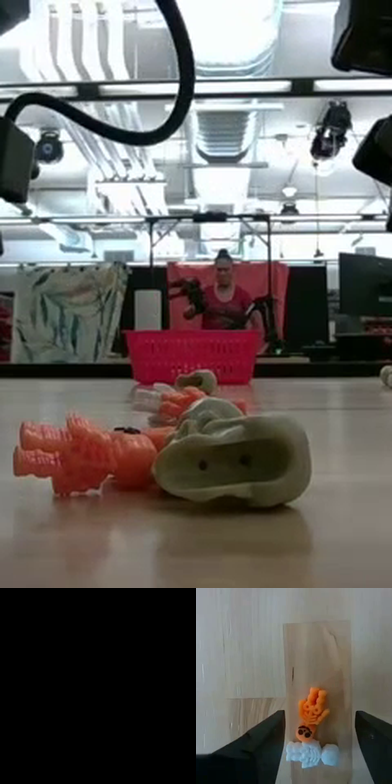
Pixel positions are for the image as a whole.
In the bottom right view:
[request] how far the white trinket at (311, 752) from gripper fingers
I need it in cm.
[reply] 2.4cm
